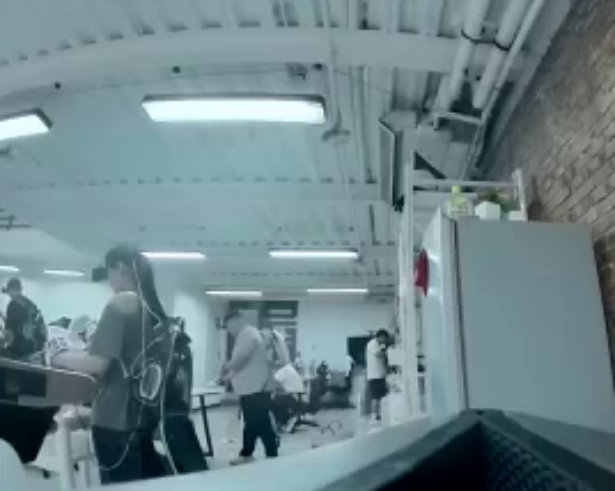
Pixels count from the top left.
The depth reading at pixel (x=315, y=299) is 5.91 m.
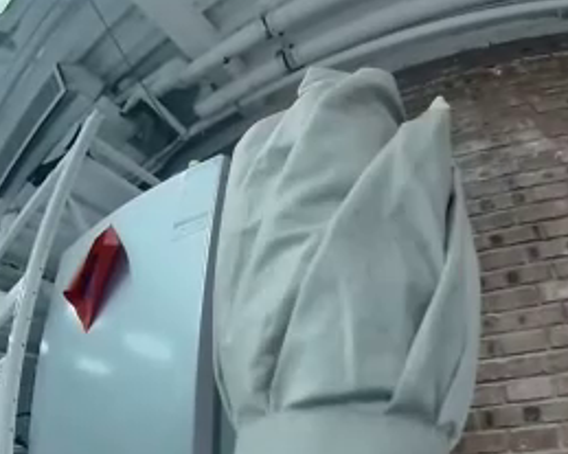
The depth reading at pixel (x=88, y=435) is 0.41 m.
